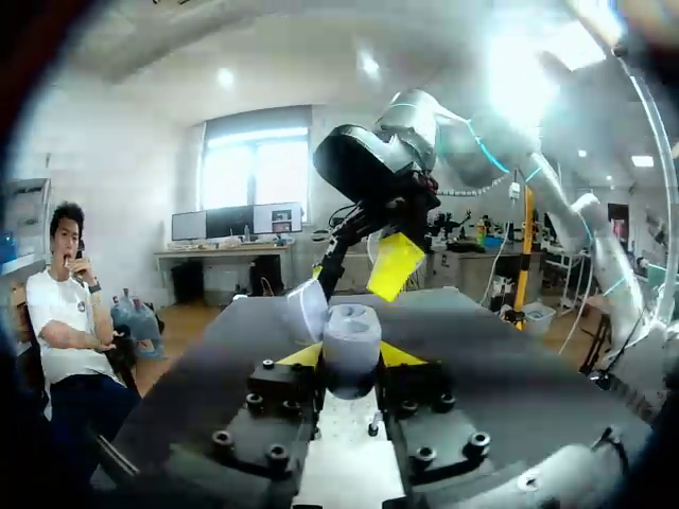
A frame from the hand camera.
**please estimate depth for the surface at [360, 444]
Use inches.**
6.6 inches

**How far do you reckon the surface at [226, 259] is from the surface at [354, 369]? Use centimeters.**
293.6 centimeters

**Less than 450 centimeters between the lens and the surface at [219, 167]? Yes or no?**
yes

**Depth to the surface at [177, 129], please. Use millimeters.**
1988 millimeters

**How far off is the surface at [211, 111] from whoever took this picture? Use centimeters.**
202.2 centimeters

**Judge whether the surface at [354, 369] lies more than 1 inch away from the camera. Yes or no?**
yes

